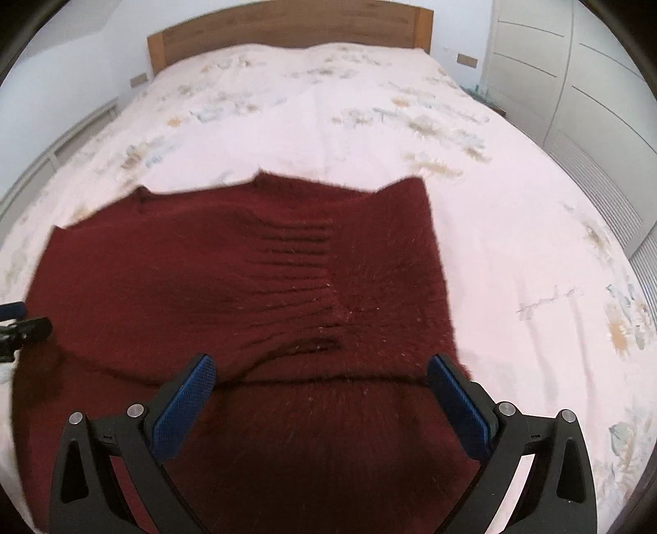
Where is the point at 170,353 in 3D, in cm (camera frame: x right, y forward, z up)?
(-10.7, 15.0, -5.0)

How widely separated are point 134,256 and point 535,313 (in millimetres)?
384

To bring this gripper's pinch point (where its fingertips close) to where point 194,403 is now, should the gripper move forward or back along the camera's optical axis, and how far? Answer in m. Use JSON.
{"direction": "back", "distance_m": 0.044}

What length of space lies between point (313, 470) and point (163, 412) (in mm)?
86

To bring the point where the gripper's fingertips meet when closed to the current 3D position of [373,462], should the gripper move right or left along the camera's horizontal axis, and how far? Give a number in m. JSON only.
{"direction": "right", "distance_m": 0.025}

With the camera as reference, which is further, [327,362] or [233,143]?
[233,143]

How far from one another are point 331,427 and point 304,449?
20mm

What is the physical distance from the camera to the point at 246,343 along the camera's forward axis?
0.154m

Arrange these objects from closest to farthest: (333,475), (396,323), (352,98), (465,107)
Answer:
1. (333,475)
2. (396,323)
3. (352,98)
4. (465,107)

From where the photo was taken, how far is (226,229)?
212 mm

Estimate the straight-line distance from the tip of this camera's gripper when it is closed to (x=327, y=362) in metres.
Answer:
0.019

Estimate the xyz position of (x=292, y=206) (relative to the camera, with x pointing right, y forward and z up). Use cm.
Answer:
(-2.8, 22.7, 6.9)

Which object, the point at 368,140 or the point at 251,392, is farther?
the point at 368,140

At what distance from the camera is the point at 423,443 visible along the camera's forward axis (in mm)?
113

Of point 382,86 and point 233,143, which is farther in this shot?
point 382,86

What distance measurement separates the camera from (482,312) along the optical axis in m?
0.174

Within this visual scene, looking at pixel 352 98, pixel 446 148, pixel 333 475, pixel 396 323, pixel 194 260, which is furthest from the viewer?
pixel 352 98

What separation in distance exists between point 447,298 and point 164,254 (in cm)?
24.0

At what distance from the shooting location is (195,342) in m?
0.154

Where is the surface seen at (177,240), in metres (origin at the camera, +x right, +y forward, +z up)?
(-0.137, 0.208, 0.038)

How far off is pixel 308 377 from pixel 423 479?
9.2cm

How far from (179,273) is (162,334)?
0.182 ft

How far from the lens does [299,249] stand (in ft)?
0.639

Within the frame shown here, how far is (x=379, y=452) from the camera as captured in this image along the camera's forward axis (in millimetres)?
113

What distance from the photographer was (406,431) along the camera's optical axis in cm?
11.9

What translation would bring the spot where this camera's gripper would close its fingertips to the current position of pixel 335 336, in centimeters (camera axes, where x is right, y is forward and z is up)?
(0.6, 2.4, 0.3)

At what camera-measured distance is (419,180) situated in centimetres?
20.6
